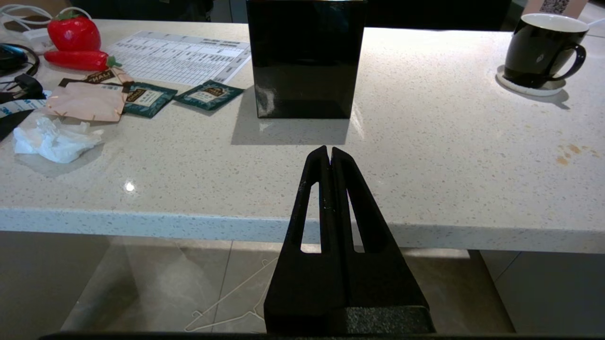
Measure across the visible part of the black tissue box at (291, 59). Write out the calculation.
Real size ≈ 12.7 cm
Opposite edges: (252, 59), (358, 59)
Apparent size = 358 − 252 = 106 px
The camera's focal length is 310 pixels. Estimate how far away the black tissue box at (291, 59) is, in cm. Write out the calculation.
Distance from the camera = focal length × real size / apparent size = 310 × 12.7 / 106 = 37.1 cm
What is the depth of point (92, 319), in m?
1.020
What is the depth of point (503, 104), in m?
0.466
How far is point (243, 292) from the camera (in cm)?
107.8
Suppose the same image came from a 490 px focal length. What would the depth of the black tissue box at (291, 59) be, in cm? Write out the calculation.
Distance from the camera = focal length × real size / apparent size = 490 × 12.7 / 106 = 58.7 cm
